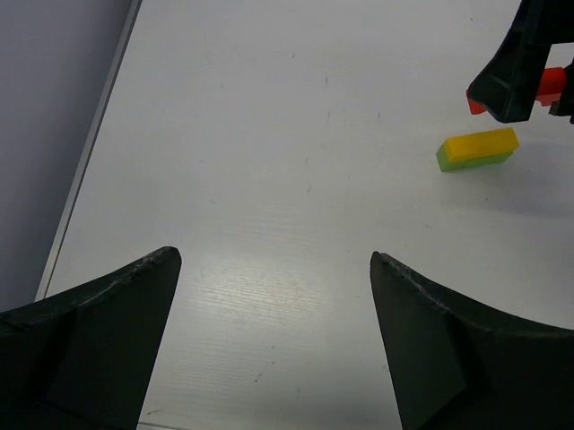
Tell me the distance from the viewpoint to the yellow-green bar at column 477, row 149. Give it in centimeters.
38.6 cm
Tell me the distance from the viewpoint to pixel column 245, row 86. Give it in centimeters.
47.6 cm
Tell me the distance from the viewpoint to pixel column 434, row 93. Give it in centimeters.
45.2 cm
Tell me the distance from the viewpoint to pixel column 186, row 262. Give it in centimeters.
40.6 cm
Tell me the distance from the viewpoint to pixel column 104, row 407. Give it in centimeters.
9.2 cm
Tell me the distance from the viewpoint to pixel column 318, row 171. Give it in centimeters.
43.0 cm
